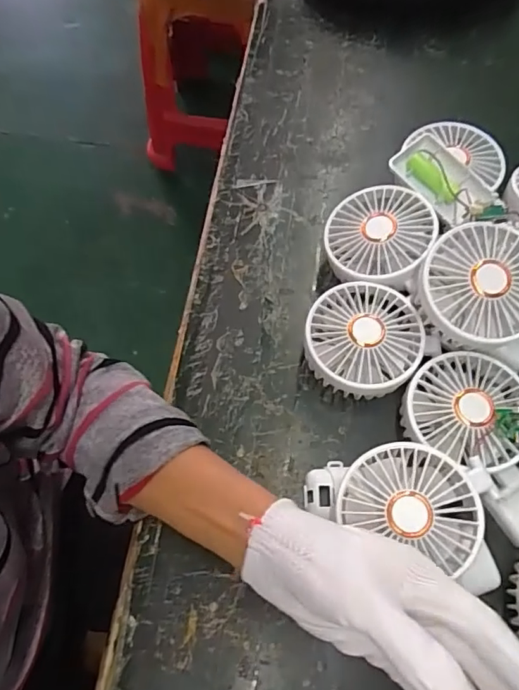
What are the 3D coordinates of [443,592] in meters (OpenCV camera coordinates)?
(0.094, 0.127, 0.248)

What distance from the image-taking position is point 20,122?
5.461 ft

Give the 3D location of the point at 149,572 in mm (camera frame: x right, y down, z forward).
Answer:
(-77, 159, 341)

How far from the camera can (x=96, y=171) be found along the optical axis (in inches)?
62.69

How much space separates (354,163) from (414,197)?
11.1 centimetres

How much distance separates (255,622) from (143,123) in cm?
156.3

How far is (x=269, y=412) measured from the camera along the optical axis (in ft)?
1.27

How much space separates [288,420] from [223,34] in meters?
1.57

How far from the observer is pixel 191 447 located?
31.6cm

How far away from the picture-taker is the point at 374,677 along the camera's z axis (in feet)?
1.01

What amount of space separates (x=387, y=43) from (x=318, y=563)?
56.5cm

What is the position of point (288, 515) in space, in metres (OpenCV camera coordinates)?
(0.016, 0.094, 0.270)

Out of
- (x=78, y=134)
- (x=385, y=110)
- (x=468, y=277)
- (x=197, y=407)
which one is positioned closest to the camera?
(x=468, y=277)

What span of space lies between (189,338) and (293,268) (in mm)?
111

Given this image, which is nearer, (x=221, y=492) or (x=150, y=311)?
(x=221, y=492)

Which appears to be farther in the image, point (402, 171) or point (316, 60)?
point (316, 60)

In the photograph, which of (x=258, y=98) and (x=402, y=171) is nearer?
(x=402, y=171)

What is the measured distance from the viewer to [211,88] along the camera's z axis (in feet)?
6.07

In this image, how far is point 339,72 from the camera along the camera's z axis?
55.2 cm

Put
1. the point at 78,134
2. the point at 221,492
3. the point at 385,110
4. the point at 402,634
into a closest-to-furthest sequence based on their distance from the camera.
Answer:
the point at 402,634
the point at 221,492
the point at 385,110
the point at 78,134

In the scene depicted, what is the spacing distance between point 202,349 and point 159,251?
3.408 ft

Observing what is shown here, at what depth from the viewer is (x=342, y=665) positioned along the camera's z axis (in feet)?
1.03

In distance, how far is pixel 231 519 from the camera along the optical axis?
28.4 centimetres
